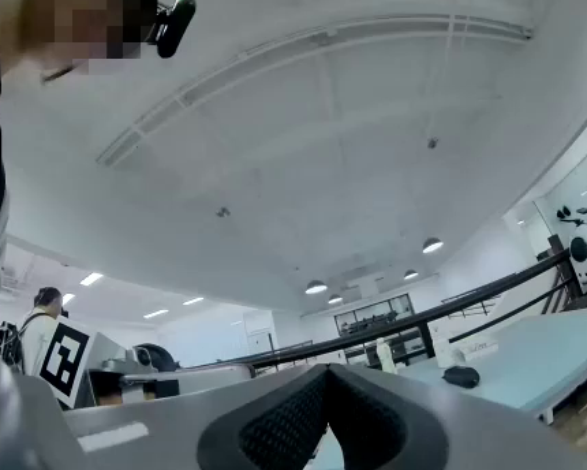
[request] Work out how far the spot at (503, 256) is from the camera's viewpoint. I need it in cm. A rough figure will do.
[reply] ~326 cm
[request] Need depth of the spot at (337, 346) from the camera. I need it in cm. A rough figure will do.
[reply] ~116 cm
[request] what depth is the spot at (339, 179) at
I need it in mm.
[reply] ~3644 mm
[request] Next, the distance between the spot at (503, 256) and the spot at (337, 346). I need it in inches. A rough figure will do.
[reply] ~196 in
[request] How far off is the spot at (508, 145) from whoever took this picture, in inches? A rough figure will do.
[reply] ~89 in
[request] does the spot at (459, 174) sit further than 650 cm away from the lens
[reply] nope
